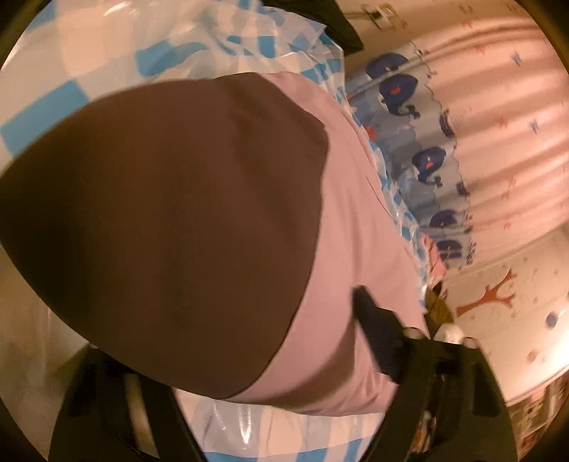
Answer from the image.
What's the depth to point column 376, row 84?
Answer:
75.4 cm
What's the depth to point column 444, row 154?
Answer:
87.2 cm
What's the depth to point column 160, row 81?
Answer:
10.2 cm
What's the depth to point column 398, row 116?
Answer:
85.6 cm
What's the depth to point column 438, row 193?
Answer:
102.7 cm
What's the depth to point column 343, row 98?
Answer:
62.3 cm
